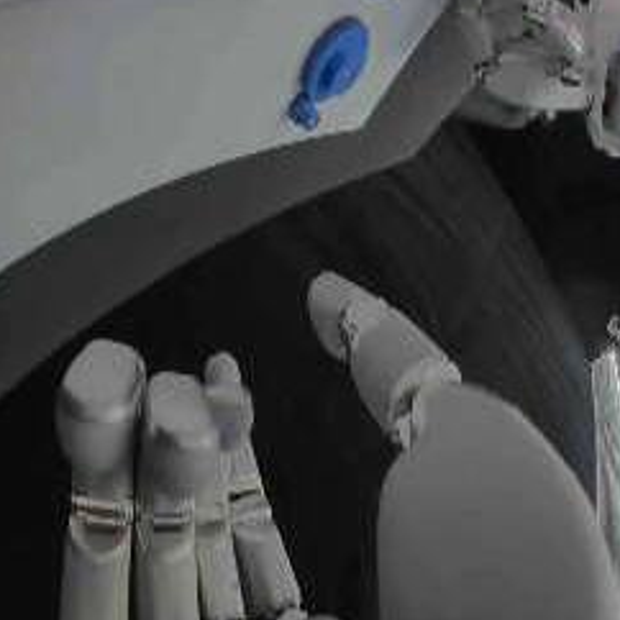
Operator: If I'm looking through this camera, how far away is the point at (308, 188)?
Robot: 475mm
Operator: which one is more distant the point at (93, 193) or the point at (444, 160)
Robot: The point at (444, 160)
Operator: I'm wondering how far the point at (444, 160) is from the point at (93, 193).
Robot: 2328mm
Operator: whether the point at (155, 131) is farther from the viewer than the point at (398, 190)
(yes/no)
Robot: No
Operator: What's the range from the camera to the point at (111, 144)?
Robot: 160mm
